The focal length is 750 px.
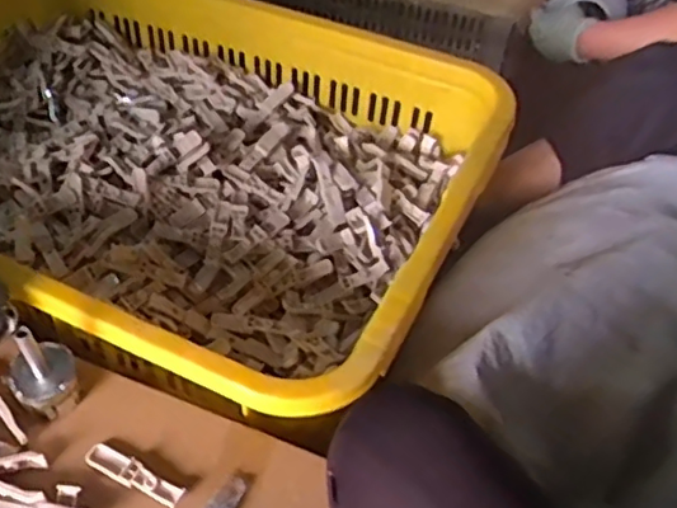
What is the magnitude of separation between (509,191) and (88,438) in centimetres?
75.3

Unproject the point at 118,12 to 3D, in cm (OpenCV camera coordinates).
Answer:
(-36.7, -40.3, 123.7)

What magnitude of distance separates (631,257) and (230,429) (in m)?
0.53

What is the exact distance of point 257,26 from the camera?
1122 millimetres

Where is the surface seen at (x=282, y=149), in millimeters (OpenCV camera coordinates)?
(-81, -148, 1068)

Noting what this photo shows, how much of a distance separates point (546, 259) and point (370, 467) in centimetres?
56.7

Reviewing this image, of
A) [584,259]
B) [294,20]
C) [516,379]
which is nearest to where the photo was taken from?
[516,379]

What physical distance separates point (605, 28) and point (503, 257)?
16.52 inches

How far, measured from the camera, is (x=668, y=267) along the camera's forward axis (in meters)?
0.93

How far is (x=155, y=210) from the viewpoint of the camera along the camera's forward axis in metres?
0.95

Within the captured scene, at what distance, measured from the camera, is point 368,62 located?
3.519ft

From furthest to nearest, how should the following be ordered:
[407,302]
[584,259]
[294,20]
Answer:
1. [294,20]
2. [584,259]
3. [407,302]

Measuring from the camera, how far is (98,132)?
104.8 centimetres

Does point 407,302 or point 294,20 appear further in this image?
point 294,20

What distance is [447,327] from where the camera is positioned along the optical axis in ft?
3.37

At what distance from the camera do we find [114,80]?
1166 mm

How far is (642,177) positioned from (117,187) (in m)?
0.68

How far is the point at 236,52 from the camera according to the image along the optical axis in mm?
1179

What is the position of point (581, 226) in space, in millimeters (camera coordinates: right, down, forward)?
(316, -34, 1030)

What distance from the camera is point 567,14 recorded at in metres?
1.26

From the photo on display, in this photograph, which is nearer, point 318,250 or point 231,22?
point 318,250

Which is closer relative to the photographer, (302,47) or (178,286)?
(178,286)

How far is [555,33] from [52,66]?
81.4 cm
